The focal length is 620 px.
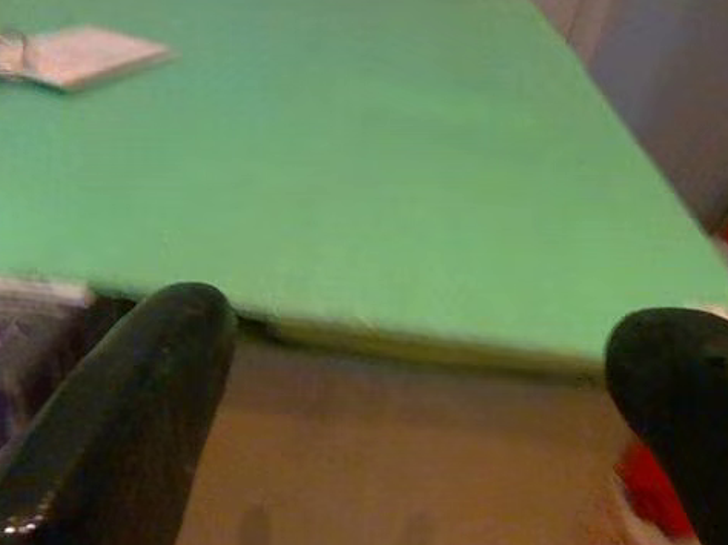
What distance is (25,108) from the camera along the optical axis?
0.276 meters

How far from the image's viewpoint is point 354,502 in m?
0.269

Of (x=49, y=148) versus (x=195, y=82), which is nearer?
(x=49, y=148)

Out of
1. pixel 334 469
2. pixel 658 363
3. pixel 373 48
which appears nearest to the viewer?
pixel 658 363

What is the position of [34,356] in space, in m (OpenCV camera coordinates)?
(-0.083, 0.021, 0.157)

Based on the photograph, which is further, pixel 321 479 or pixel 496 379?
pixel 321 479

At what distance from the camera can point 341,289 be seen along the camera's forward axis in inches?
7.93

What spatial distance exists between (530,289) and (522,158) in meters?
0.105

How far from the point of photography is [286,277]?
203 millimetres

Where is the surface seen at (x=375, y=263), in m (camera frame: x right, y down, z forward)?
(0.004, -0.003, 0.215)

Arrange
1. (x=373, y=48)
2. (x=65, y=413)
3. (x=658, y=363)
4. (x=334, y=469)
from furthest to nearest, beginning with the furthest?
(x=373, y=48) > (x=334, y=469) > (x=658, y=363) > (x=65, y=413)

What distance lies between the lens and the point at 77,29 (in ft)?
1.171

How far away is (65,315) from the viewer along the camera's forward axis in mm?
175

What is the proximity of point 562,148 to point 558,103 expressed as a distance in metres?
0.063

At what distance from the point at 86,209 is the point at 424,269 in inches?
4.75

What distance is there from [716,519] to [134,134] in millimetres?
257

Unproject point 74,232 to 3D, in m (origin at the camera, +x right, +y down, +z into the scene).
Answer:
(-0.097, -0.013, 0.209)

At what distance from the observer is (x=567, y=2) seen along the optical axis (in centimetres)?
74.2

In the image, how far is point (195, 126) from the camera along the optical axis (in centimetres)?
28.2

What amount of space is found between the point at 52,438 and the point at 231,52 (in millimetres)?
339

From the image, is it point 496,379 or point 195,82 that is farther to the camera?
point 195,82

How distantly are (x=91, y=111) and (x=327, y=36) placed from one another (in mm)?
188

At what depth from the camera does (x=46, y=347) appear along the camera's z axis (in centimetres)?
16.2
